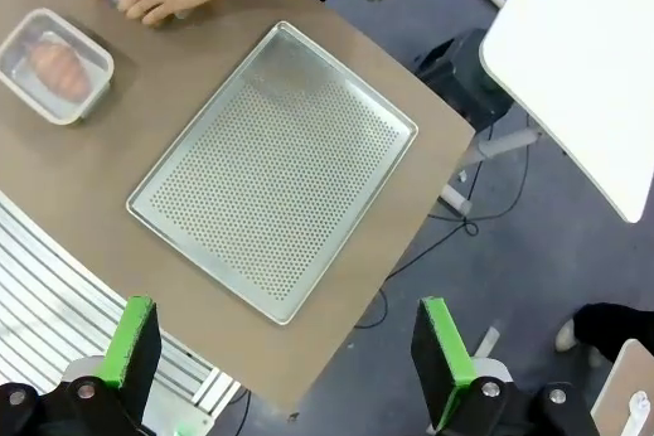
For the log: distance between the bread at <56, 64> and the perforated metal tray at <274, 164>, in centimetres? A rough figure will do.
Straight line: 39 centimetres.
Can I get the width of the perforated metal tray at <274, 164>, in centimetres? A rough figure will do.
31 centimetres, roughly.
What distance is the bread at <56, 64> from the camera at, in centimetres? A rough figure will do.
The camera is 65 centimetres from the bread at <56, 64>.
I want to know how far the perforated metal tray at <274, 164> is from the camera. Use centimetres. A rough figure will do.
Close to 72 centimetres.
